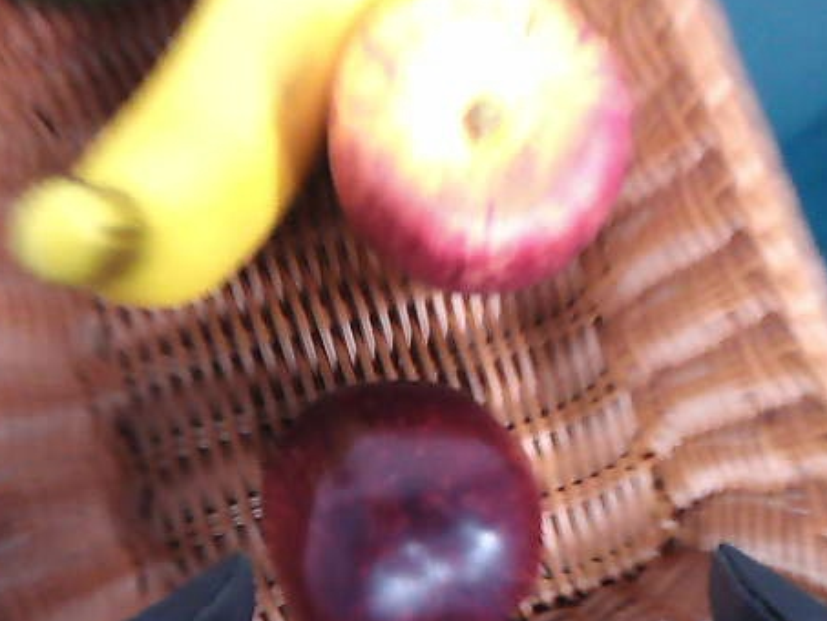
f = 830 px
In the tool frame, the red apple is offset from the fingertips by 0.1 cm left, 5.9 cm up and 7.7 cm forward.
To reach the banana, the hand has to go left.
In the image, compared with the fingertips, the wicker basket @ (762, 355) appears higher.
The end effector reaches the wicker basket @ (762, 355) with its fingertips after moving 6.5 cm right, 0.5 cm up and 8.3 cm forward.
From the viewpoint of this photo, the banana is 17.7 cm away.
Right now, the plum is 4.3 cm from the gripper tips.
